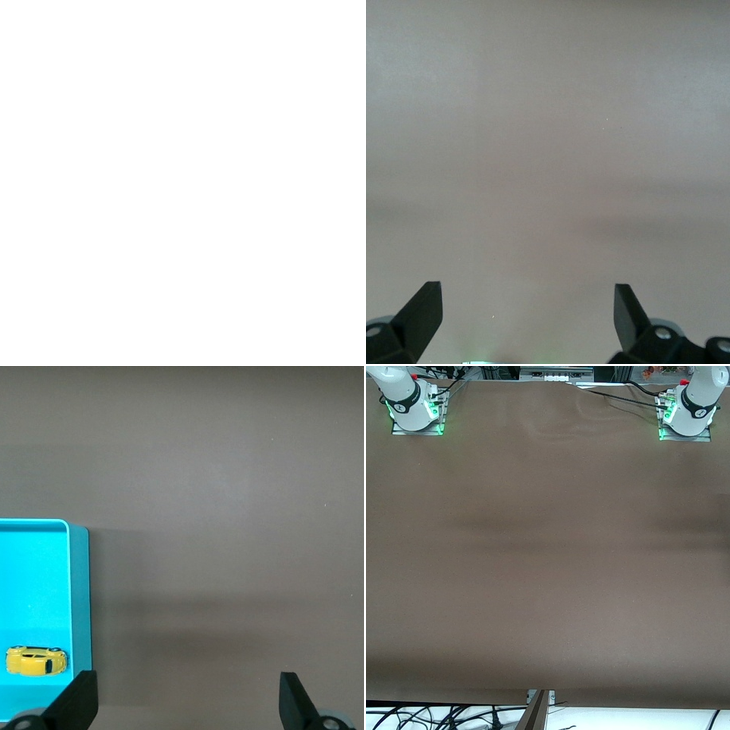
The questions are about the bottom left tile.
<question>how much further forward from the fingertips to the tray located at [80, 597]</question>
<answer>about 34.8cm</answer>
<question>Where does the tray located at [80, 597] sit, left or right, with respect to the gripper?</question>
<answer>left</answer>
